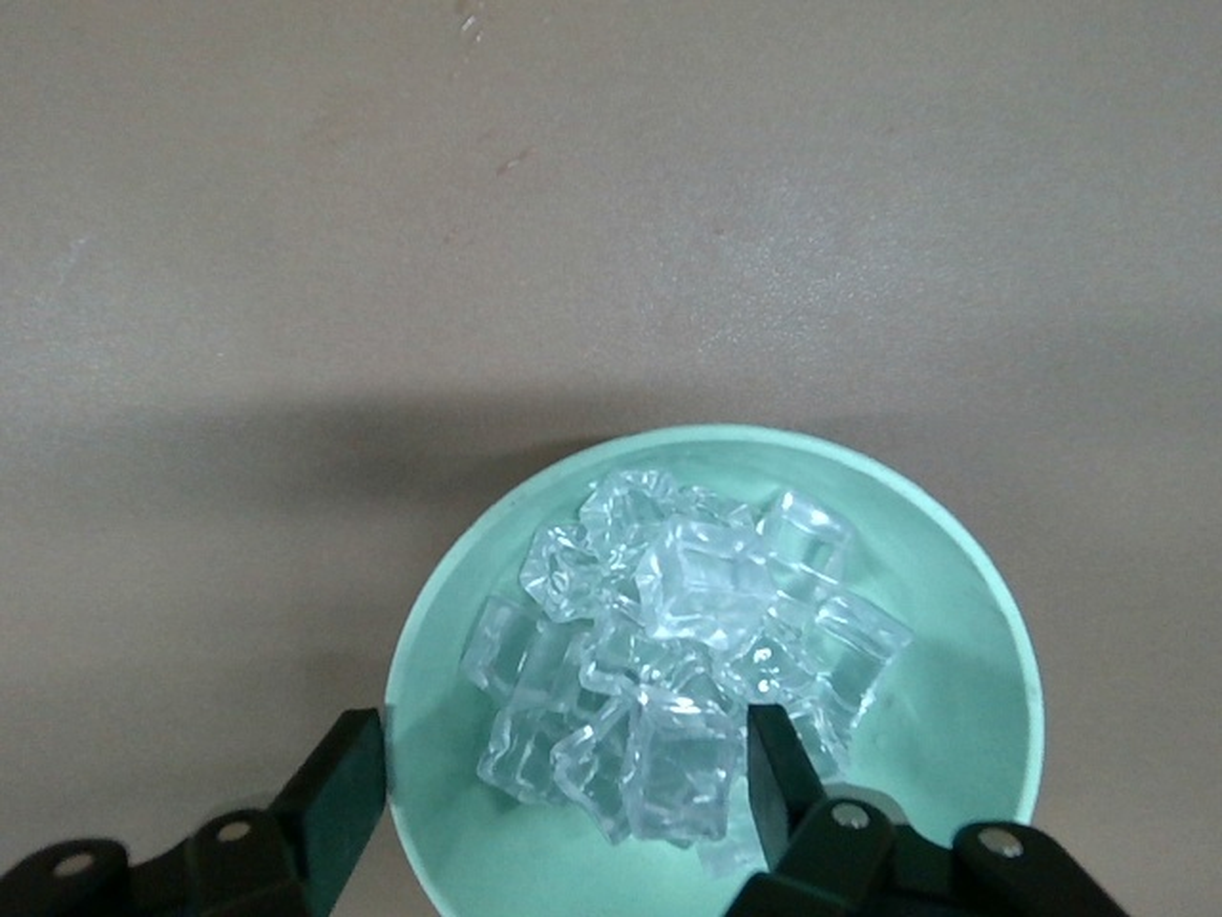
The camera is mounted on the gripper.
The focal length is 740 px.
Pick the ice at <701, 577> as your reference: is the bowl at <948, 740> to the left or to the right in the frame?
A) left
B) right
B
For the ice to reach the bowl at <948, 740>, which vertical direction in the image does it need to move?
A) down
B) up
A
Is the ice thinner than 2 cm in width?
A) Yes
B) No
B
